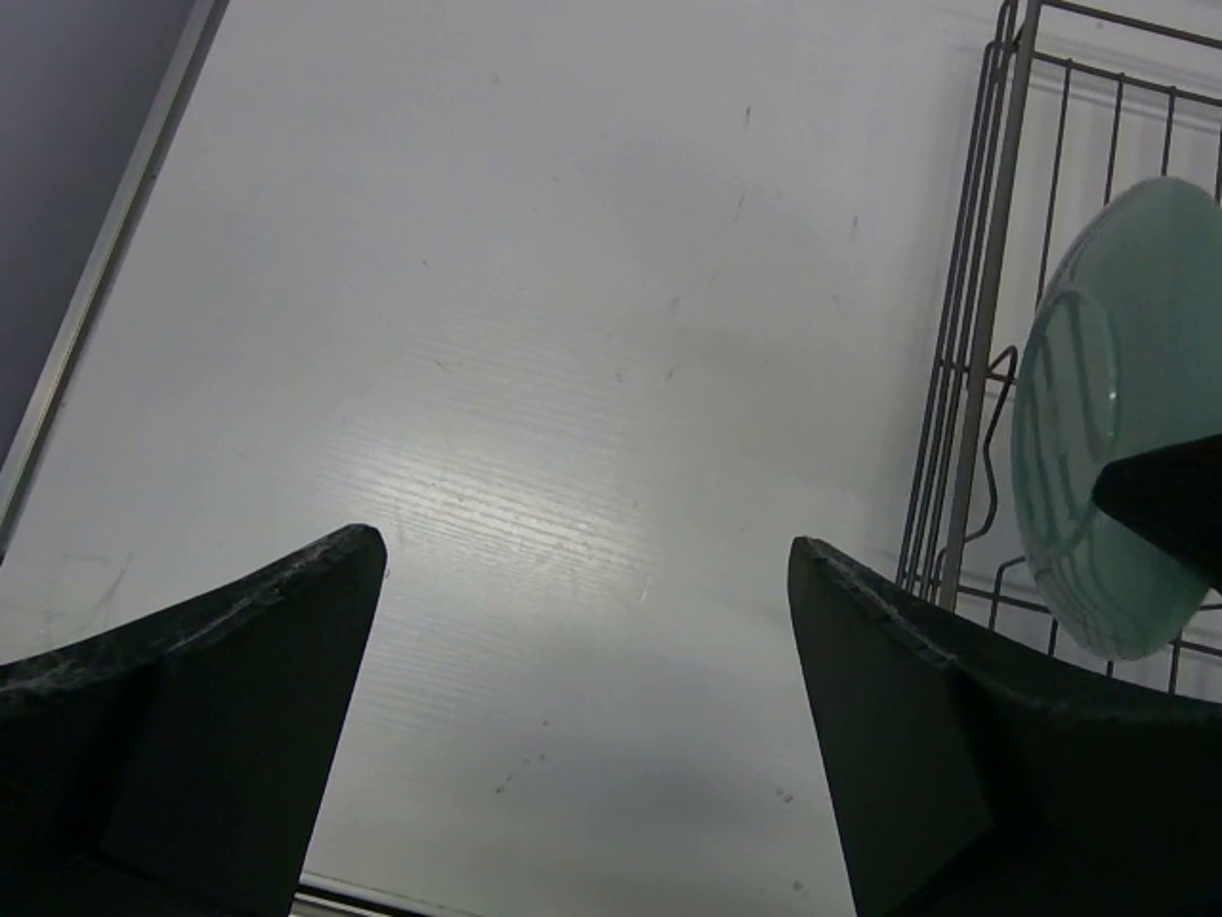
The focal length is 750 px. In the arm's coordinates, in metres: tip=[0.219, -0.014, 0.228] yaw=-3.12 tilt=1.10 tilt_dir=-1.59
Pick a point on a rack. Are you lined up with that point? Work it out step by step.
Rack: at (974, 371)
Where the gripper would land if it went straight down: (567, 594)
Gap right in the image: about 0.202 m
Gap up in the image: about 0.113 m
Image right, in the arm's axes = (cos(yaw), sin(yaw)) = (cos(-3.12), sin(-3.12)) = (-1.000, -0.022)
Image up, in the arm's axes = (-sin(yaw), cos(yaw)) = (0.022, -1.000)
Move = gap right * image right + gap up * image up = 0.202 * (-1.000, -0.022) + 0.113 * (0.022, -1.000) = (-0.200, -0.117) m
New position = tip + move = (0.219, -0.014) + (-0.200, -0.117) = (0.019, -0.131) m
Distance to move = sqrt((-0.200)^2 + (-0.117)^2) = 0.232 m
Lined up (within 0.02 m)? 0.232 >= 0.02, so no
